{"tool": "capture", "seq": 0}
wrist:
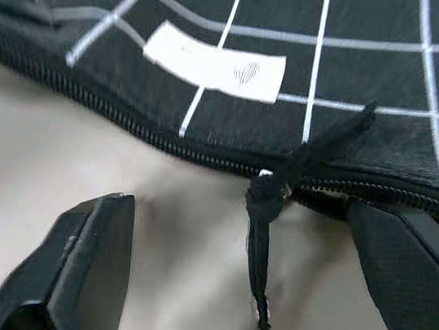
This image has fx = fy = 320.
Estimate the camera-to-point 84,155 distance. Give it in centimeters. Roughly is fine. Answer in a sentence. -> Point 84,155 appears at a camera distance of 12 cm.
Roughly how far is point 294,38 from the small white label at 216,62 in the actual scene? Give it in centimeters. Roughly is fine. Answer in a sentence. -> The direct distance between point 294,38 and the small white label at 216,62 works out to 3 cm.
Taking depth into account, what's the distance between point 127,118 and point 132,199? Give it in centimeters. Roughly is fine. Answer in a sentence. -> The distance separating point 127,118 and point 132,199 is roughly 3 cm.
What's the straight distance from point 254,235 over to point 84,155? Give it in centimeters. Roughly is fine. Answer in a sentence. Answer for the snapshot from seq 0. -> In the real scene, point 254,235 and point 84,155 are separated by 7 cm, point to point.
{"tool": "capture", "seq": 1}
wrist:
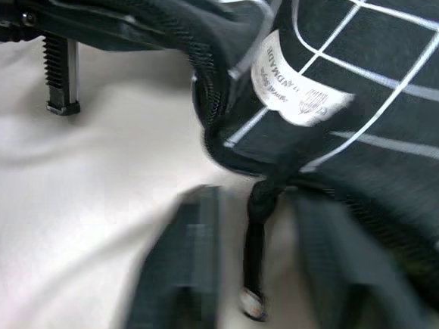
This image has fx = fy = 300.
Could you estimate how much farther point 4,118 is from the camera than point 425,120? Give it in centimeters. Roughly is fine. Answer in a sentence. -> The extra depth of point 4,118 over point 425,120 is 7 cm.
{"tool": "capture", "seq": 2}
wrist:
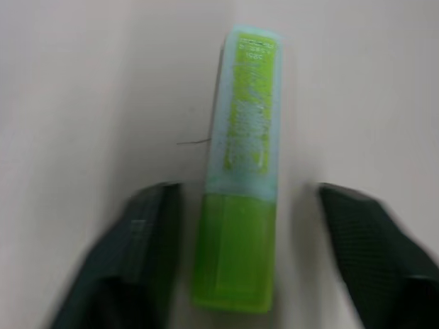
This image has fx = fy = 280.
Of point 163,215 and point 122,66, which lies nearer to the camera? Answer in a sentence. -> Looking at point 163,215 and point 122,66, what sits nearer the lens is point 163,215.
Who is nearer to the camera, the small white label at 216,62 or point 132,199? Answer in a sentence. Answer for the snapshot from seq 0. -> Of the small white label at 216,62 and point 132,199, the shallower in depth is point 132,199.
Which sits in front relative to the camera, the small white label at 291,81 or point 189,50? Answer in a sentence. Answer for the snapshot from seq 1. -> Of the small white label at 291,81 and point 189,50, the one in front from the camera's view is point 189,50.
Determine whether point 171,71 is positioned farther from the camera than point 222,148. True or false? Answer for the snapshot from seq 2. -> True
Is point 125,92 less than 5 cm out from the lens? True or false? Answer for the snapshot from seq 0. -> False
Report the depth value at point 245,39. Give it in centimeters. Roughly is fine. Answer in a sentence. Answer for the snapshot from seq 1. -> Measured from the camera, point 245,39 is 10 cm away.
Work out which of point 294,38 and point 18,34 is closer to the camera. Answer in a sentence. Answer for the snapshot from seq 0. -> Of the two, point 294,38 and point 18,34, the one nearest the camera is point 18,34.
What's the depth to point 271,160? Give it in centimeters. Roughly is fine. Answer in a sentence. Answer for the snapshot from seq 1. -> Point 271,160 has a depth from the camera of 9 cm.
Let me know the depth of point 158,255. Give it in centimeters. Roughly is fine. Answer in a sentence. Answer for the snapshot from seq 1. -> Measured from the camera, point 158,255 is 6 cm away.
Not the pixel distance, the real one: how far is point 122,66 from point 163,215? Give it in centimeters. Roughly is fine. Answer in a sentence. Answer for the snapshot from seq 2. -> The distance from point 122,66 to point 163,215 is 7 cm.
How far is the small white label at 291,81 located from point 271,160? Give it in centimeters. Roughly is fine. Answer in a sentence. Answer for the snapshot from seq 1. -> The small white label at 291,81 and point 271,160 are 3 cm apart.
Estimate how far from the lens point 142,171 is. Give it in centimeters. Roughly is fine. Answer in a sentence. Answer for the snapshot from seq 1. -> Relative to the camera, point 142,171 sits at a depth of 13 cm.
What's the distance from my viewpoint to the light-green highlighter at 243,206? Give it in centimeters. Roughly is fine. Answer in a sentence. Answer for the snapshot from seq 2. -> The camera is separated from the light-green highlighter at 243,206 by 8 cm.
